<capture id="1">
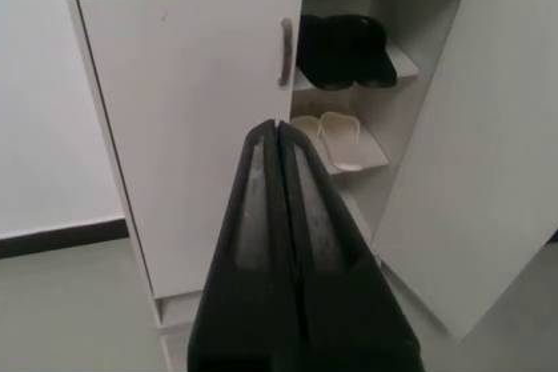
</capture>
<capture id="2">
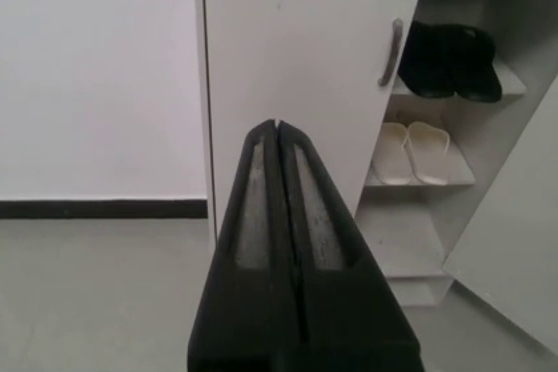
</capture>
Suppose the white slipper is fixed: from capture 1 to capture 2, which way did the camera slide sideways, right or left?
left
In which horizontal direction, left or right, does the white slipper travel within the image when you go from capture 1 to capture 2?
right
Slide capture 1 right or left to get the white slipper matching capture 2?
right
